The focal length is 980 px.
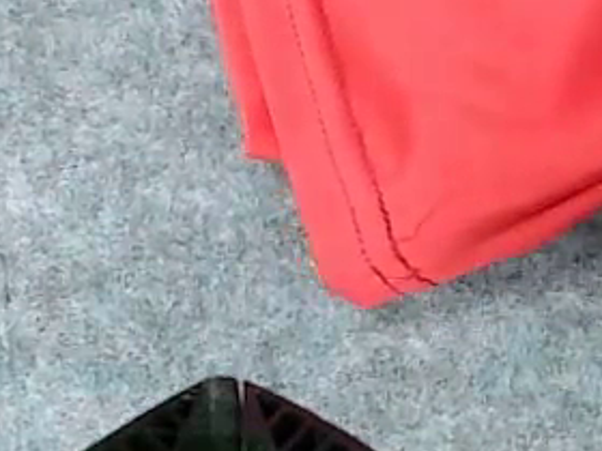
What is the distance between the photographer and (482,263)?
0.207 metres

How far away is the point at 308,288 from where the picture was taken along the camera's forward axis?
228 millimetres

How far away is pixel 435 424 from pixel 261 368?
0.042 metres

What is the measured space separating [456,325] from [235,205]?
0.059 m

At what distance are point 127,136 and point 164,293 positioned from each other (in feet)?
0.128

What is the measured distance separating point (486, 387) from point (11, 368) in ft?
0.378

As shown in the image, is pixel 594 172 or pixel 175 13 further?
pixel 175 13

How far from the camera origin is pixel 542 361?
8.58 inches

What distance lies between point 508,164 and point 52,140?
111 mm

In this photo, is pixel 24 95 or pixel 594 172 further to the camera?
pixel 24 95

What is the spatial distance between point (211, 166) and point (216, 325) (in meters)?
0.038

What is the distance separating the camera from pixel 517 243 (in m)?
0.205

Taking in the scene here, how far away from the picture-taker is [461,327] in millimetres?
221

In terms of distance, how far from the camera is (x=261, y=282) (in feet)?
0.755

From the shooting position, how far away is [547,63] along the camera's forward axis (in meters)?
0.205

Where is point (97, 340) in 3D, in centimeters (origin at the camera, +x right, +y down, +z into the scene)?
(-4.9, 2.8, 23.6)

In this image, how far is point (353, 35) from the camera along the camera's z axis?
217 mm

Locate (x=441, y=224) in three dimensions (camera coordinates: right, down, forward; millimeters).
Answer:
(29, 0, 205)

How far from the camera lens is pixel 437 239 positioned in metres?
0.205

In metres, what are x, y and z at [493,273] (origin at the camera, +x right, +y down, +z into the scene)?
(0.043, 0.011, 0.221)
